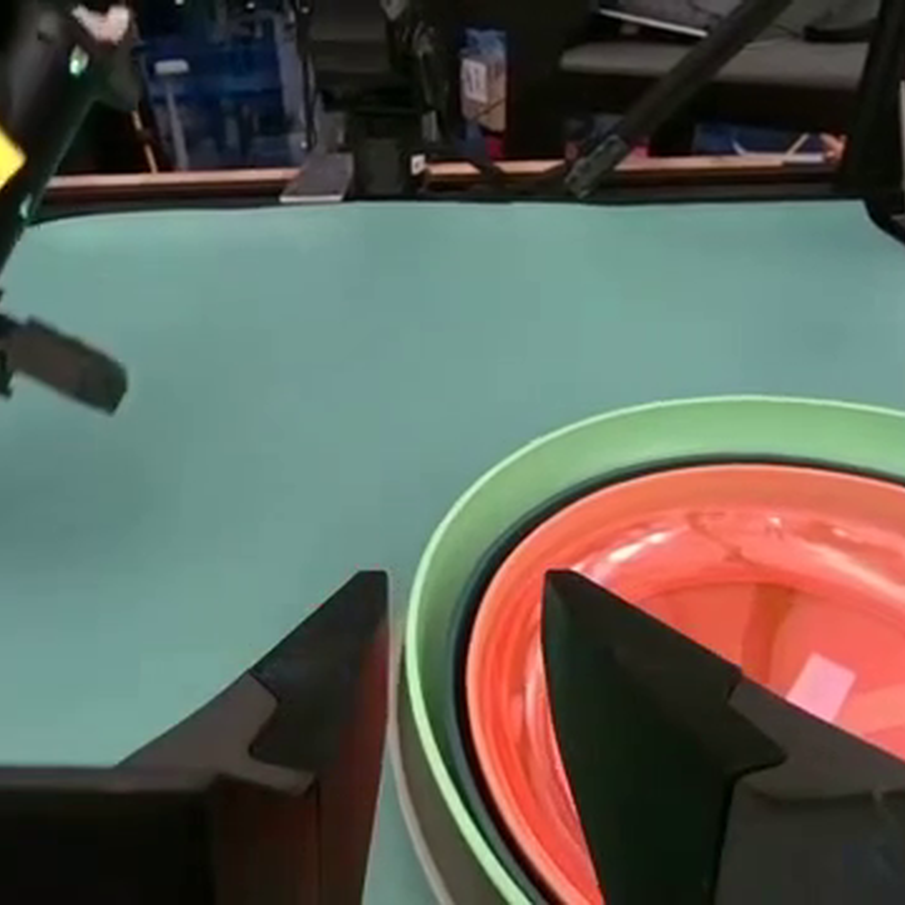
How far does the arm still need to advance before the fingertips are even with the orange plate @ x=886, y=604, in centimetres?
11.8 cm from the fingertips.

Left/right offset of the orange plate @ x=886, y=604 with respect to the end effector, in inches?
My estimate is 5.5 in to the right.

